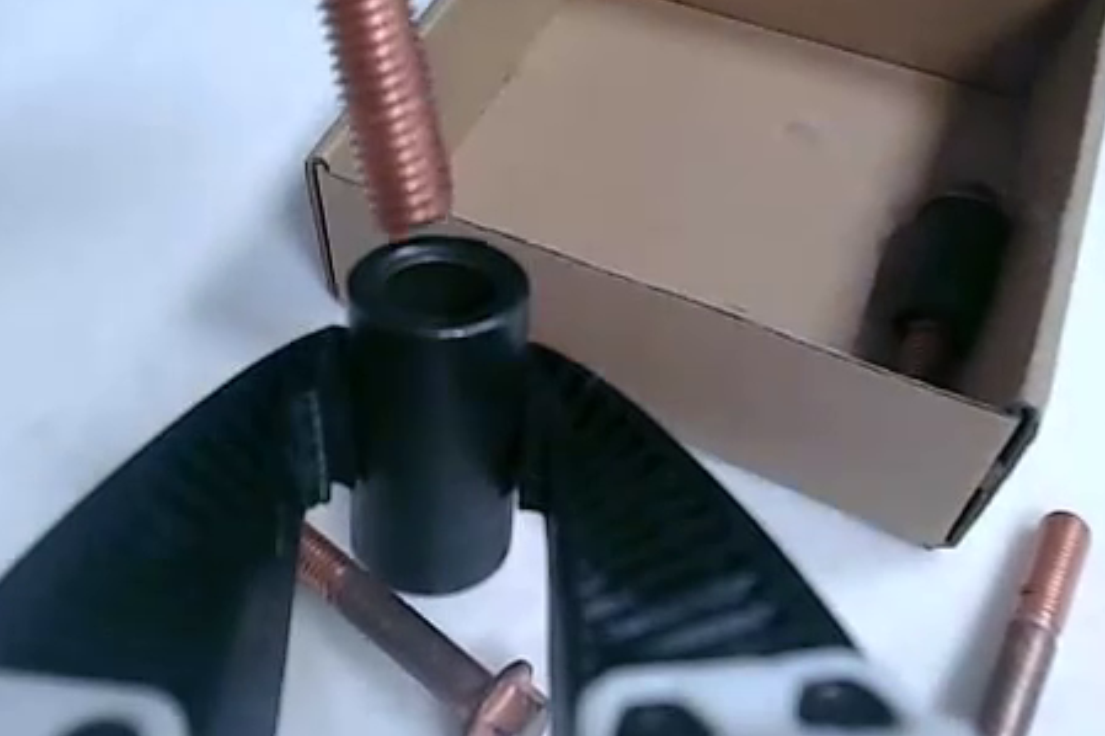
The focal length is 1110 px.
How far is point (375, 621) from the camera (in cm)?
21.4
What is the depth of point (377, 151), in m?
0.118
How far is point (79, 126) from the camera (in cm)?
32.3
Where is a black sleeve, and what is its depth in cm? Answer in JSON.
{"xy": [441, 380], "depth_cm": 11.9}
